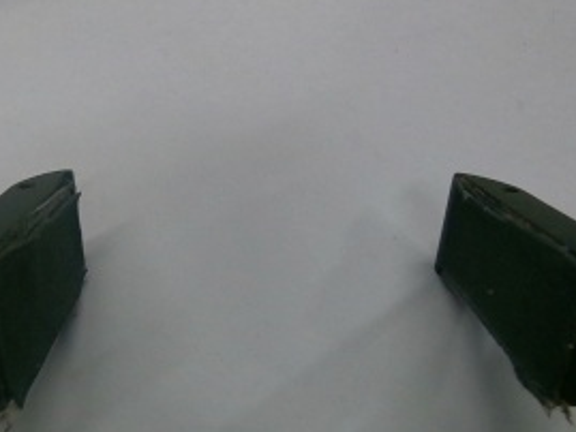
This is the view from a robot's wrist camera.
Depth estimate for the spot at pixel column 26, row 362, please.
6.2cm
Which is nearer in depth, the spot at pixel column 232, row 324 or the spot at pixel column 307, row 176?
The spot at pixel column 232, row 324
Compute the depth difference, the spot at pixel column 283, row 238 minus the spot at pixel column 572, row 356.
4.3cm
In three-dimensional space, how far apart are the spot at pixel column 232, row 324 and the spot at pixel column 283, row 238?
2.4cm
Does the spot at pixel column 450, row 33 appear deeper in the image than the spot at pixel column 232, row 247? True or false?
True
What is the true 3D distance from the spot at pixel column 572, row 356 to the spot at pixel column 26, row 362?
7.5cm
